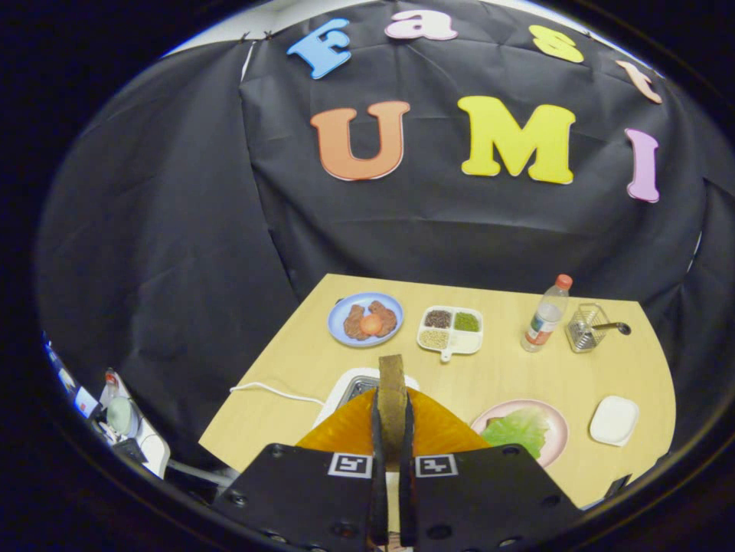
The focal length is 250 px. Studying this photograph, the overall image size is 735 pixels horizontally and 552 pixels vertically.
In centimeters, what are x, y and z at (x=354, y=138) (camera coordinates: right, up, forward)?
(-5.7, 49.5, 66.2)

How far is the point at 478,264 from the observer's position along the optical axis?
0.782 m

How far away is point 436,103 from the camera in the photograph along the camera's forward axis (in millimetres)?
523

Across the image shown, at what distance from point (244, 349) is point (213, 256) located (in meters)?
0.445

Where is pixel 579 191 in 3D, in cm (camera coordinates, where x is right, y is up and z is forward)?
(64.6, 31.8, 50.6)

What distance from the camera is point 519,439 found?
0.276 metres

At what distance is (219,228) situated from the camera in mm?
724

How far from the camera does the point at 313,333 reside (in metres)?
0.647

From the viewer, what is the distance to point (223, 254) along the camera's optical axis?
29.89 inches

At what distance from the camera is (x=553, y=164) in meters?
0.503

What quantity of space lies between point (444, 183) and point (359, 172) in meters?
0.271

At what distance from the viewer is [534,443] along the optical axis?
0.256m

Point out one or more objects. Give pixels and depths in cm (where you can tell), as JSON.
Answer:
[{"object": "white toaster", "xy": [354, 386], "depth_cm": 32.5}, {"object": "leafy greens", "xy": [517, 431], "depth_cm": 29.4}, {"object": "white cable", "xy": [273, 390]}, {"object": "plastic bottle", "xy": [546, 315], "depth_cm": 40.2}, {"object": "wire holder", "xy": [586, 327]}, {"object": "small white tray", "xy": [614, 419]}]

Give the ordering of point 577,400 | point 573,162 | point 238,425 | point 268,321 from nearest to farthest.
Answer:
point 577,400 → point 238,425 → point 573,162 → point 268,321

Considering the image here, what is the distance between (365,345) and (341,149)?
66.8 cm

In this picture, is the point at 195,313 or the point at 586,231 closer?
the point at 586,231

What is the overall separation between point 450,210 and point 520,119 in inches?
16.50

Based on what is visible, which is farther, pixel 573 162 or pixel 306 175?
pixel 306 175
